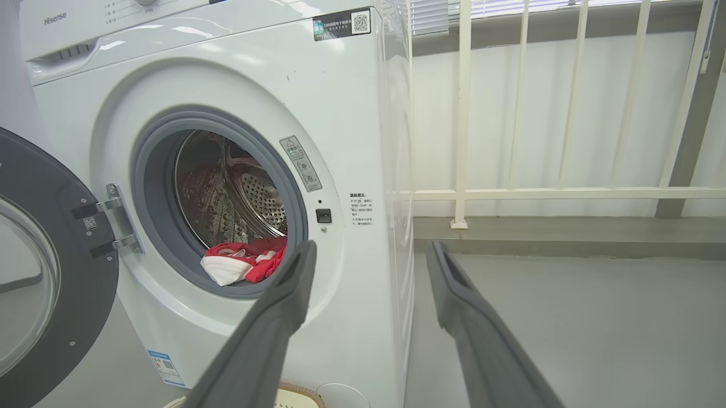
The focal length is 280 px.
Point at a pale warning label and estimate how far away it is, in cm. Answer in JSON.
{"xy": [291, 145], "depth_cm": 36.7}
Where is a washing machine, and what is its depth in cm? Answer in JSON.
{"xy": [223, 105], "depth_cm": 36.8}
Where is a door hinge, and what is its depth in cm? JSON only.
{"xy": [114, 204], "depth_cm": 46.5}
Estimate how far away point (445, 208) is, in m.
1.118
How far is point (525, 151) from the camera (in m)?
0.972
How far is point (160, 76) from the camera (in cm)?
37.5
